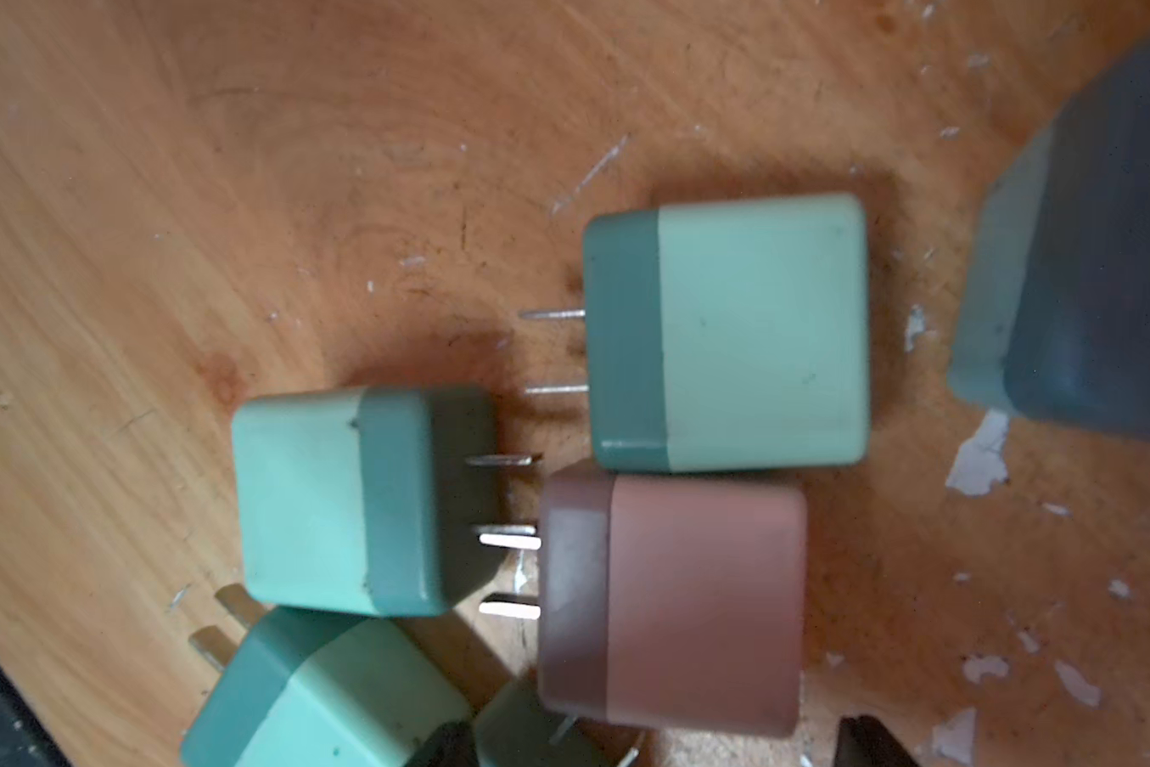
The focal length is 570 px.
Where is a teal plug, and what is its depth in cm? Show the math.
Pixel: (726, 287)
Edges: (587, 341), (867, 328)
Apparent span = sqrt((867 - 587)^2 + (341 - 328)^2) = 280 px
True span: about 4.4 cm
Depth = focal length * true span / apparent span = 570 * 4.4 / 280 = 9.0 cm
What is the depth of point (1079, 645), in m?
0.106
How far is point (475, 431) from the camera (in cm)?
11.5
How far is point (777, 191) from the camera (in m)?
0.112
